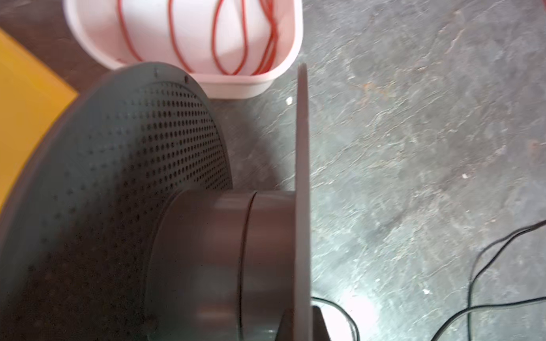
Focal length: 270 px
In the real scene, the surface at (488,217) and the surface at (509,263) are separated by sixty millimetres, point to point.
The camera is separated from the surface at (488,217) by three hundred six millimetres.
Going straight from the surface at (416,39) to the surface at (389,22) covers forty-one millimetres.
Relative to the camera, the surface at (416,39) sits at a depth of three hundred nineteen millimetres.
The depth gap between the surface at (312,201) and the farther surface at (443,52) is fifty-two millimetres.
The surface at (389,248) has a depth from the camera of two hundred seventy-nine millimetres.
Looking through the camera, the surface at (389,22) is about three hundred sixteen millimetres away.
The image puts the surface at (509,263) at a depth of three hundred three millimetres.
